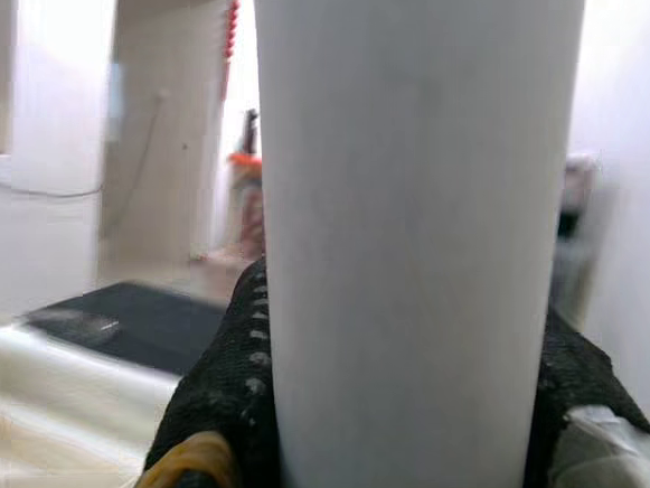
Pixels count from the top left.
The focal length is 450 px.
Give the depth of the spot at column 556, row 36 relative to the camera. No need to be exact.
6 centimetres.

which one is more distant the spot at column 361, row 7 or the spot at column 31, row 469
The spot at column 31, row 469.

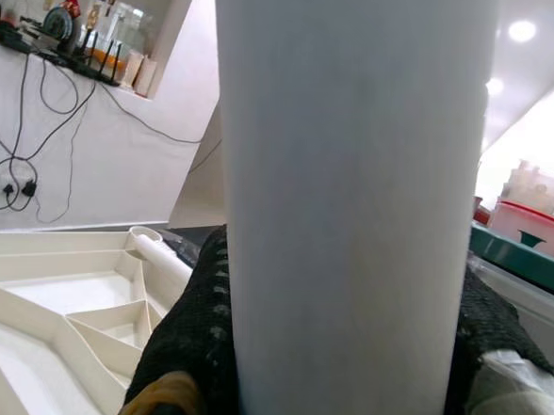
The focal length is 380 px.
Give the depth of the spot at column 543, row 314 relative to the camera. No need to be exact.
42 centimetres.

which one is more distant the spot at column 425, row 114 or the spot at column 9, row 25
The spot at column 9, row 25.

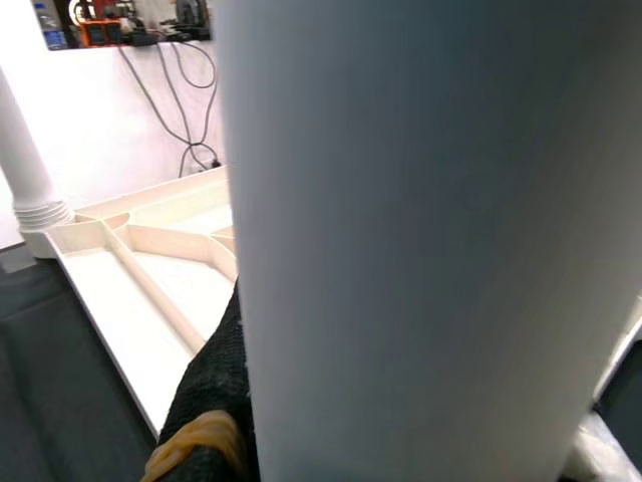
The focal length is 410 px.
Give the depth of the spot at column 112, row 281 relative to the camera. No need to be exact.
35 centimetres.

which one is more distant the spot at column 450, row 87 or the spot at column 222, row 349
The spot at column 222, row 349.

